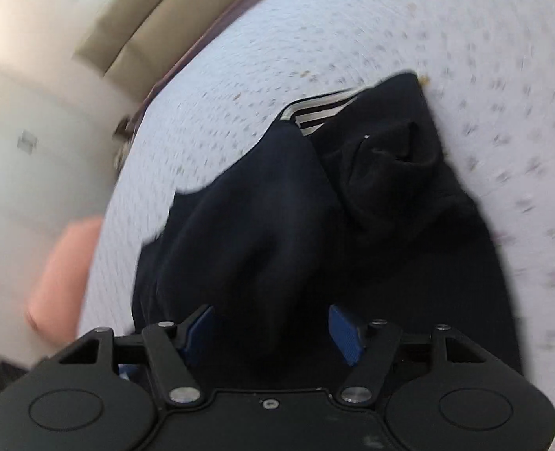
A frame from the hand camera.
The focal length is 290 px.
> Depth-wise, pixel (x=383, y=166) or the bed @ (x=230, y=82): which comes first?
Pixel (x=383, y=166) is in front.
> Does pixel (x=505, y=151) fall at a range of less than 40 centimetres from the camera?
yes
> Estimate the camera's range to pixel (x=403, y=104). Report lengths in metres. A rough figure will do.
Its depth is about 0.26 metres.
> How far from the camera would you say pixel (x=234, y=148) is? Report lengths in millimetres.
It's about 473 millimetres away.
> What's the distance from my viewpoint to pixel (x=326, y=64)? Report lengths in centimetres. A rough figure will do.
That's 42 centimetres.
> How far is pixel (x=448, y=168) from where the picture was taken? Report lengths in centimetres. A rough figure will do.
Somewhere near 21 centimetres.
